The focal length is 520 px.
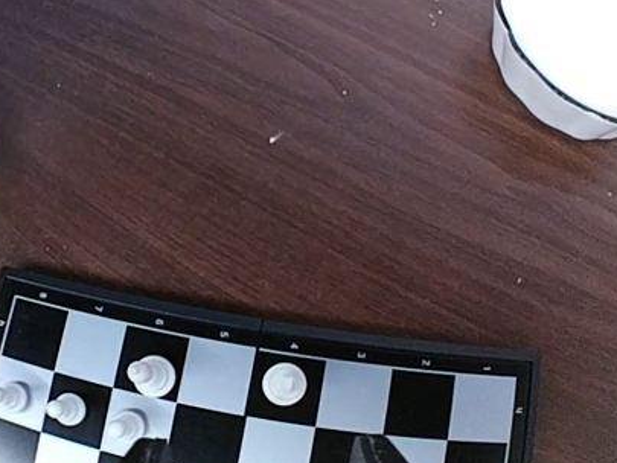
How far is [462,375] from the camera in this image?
238 millimetres

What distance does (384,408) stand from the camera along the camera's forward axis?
23.1 cm

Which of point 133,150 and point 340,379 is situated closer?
point 340,379

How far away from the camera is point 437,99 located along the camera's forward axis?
30.5cm

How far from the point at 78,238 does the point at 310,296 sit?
0.129 meters

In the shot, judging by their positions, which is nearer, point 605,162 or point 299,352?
point 299,352

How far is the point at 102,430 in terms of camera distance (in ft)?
0.718

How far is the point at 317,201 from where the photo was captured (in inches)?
10.98

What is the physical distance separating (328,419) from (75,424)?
11.8cm

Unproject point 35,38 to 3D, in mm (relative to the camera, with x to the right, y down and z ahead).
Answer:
(-188, -133, 306)

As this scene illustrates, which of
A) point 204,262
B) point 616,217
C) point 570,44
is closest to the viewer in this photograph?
point 204,262

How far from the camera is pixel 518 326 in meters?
0.263

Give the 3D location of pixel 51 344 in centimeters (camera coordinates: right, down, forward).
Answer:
(-12.5, 5.8, 22.9)

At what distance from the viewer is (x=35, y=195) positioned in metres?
0.270

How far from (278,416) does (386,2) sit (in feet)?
0.886

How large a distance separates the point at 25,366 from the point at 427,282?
0.210 metres

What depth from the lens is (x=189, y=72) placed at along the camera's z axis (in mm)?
301

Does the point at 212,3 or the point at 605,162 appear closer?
the point at 605,162

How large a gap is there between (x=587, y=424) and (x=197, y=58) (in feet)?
1.039

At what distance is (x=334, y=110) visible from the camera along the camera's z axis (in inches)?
11.72

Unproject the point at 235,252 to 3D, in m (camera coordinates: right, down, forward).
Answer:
(-0.038, 0.011, 0.267)

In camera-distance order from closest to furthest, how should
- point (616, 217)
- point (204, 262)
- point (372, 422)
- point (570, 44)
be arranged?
1. point (372, 422)
2. point (204, 262)
3. point (616, 217)
4. point (570, 44)

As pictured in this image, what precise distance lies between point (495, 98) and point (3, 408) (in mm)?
333
